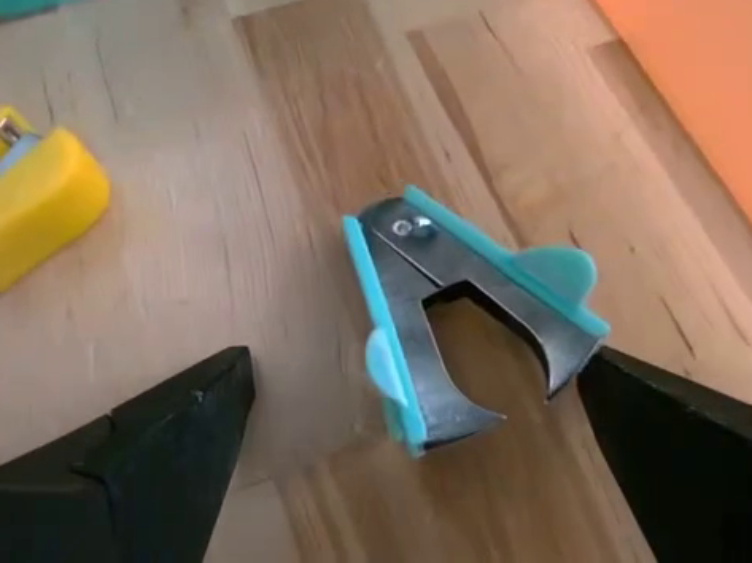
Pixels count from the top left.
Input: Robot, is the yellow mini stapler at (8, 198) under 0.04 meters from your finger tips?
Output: No.
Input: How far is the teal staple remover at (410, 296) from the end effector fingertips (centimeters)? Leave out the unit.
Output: 1.9
